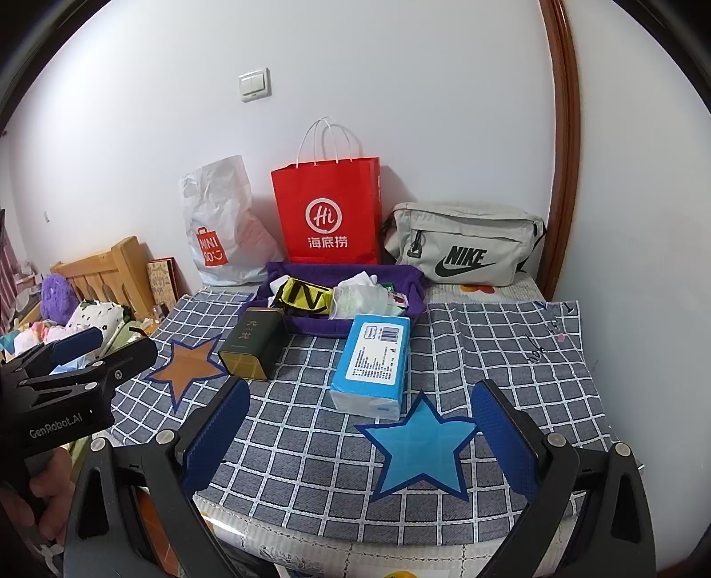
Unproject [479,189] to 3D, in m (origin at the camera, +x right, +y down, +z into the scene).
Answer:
(0.303, -0.290, 0.613)

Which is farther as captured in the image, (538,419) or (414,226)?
(414,226)

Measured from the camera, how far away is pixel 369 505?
246 millimetres

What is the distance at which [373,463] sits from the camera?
29.4 centimetres

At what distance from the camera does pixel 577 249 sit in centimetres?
53.6

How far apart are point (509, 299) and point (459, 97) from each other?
498 millimetres

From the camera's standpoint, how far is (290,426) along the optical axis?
1.128 ft

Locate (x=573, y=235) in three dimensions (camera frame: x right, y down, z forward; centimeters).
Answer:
(56.0, -17.7, 55.0)

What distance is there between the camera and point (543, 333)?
1.470ft

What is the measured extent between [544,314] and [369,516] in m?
0.501

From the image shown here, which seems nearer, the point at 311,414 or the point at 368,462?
the point at 368,462

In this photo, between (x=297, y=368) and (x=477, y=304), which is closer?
(x=297, y=368)

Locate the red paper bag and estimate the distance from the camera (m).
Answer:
(329,214), 0.585 m

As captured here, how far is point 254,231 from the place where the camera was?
1.980 feet

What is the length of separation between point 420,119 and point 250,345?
0.610 meters

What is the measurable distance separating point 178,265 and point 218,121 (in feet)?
1.850

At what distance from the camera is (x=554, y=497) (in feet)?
0.139

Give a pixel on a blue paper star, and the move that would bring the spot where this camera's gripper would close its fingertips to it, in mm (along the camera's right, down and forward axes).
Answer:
(418, 449), offset (70, 146, 172)

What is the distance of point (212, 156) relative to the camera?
636mm
